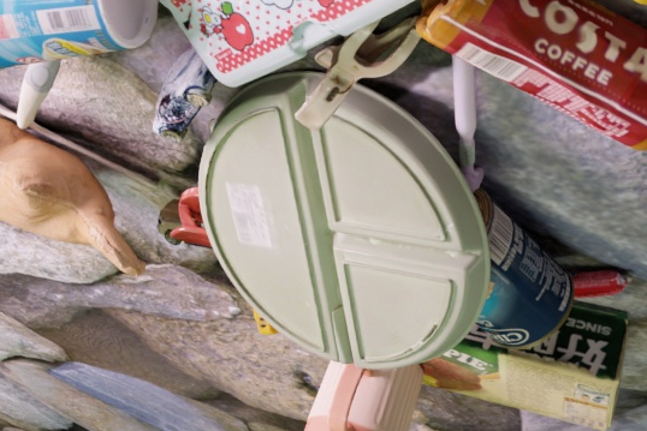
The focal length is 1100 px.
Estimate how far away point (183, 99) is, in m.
0.728
